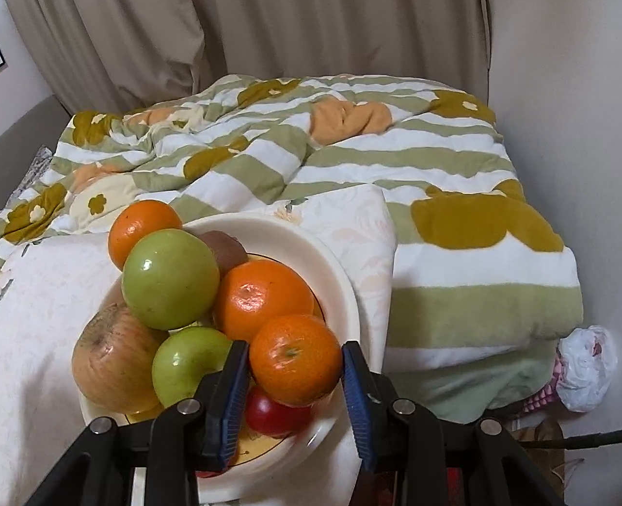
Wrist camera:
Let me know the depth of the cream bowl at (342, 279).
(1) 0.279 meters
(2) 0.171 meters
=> 2
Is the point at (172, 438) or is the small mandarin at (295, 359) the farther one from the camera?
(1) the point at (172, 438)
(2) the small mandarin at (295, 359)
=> 2
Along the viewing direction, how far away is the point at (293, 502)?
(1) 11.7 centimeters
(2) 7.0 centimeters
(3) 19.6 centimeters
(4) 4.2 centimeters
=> 1
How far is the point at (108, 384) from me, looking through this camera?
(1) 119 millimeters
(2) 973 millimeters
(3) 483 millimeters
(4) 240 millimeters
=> 1
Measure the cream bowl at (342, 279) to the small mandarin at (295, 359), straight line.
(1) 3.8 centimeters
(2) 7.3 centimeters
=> 2
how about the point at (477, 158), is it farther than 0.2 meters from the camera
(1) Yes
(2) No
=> 1
